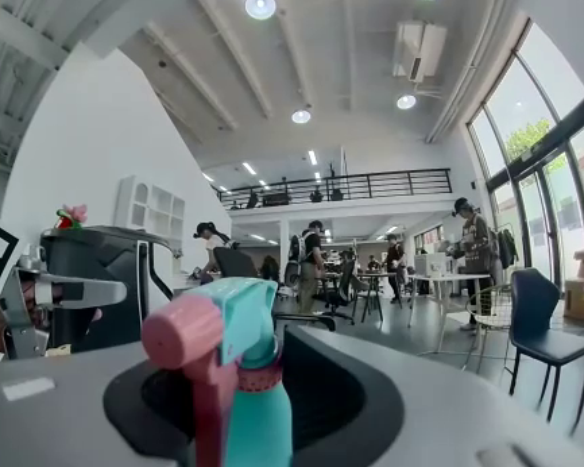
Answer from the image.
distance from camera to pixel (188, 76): 379 cm
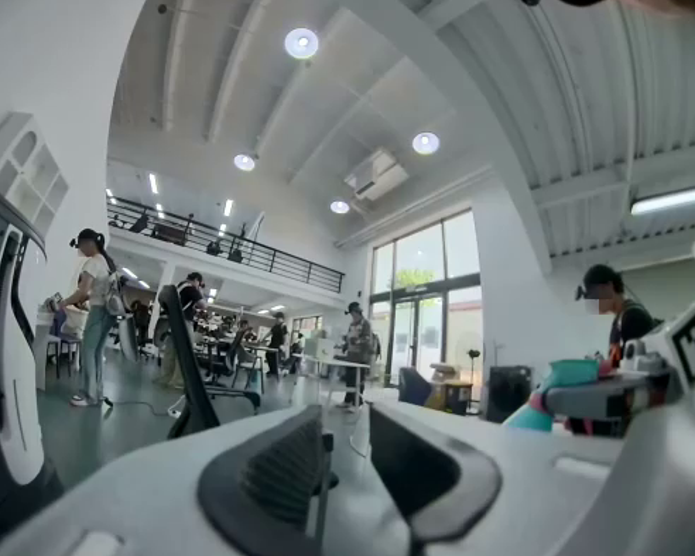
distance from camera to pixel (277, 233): 590 cm
